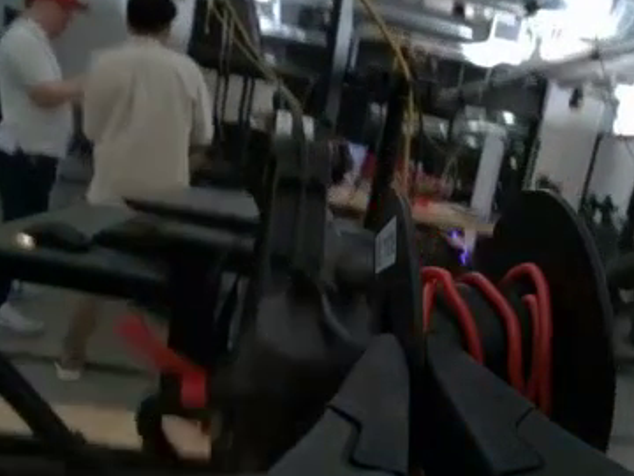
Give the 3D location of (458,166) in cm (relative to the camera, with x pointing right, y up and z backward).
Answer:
(112.8, 56.2, -449.9)

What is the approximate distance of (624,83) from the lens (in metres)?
4.866

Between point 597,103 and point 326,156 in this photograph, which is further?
point 597,103

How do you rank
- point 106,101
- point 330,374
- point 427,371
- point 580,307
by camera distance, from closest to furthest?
point 427,371, point 580,307, point 330,374, point 106,101

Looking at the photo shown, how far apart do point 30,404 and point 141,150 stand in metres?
1.602

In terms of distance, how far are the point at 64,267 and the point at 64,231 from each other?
0.094 metres

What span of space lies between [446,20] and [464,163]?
1373 mm

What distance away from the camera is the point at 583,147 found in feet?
16.099

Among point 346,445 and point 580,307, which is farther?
point 580,307

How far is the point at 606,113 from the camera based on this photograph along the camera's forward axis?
484.2 cm

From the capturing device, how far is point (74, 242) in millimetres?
1027

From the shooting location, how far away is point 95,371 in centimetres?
271.4

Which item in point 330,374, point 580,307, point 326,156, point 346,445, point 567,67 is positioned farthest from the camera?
point 567,67

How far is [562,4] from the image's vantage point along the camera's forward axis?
167.92 inches

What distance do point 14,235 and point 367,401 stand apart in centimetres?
107.9

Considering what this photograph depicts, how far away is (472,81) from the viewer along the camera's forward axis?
5086 millimetres

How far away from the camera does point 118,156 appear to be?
6.802 ft

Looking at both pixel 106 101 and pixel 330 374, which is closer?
pixel 330 374

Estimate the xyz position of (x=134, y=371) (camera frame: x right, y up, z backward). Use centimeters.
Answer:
(-86.2, -63.5, -276.1)

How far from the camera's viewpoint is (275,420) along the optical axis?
227mm

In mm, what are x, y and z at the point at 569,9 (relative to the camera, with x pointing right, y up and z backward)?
(1932, 1741, -4298)

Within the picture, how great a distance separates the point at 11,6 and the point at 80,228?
521.6cm

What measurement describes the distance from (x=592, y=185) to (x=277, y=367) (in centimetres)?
511.9
